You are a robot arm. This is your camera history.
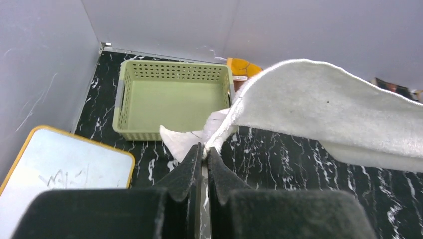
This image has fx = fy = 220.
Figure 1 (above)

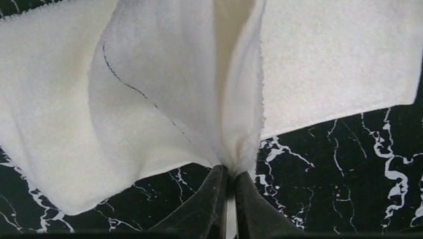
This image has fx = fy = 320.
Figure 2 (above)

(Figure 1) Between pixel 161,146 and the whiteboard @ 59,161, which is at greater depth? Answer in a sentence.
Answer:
Pixel 161,146 is deeper.
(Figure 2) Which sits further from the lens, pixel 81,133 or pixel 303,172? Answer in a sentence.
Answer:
That's pixel 303,172.
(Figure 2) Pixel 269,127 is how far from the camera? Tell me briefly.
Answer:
Somewhere near 11.0 inches.
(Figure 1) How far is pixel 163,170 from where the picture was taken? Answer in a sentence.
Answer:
The camera is 21.2 inches from pixel 163,170.
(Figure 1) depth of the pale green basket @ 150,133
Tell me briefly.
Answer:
Maybe 19.9 inches.
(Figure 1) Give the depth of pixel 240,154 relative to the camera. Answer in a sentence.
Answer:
Its depth is about 23.2 inches.
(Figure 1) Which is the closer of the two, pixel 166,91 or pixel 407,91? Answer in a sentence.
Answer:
Pixel 166,91 is nearer.
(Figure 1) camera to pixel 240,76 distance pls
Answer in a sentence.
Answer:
The depth is 25.7 inches.
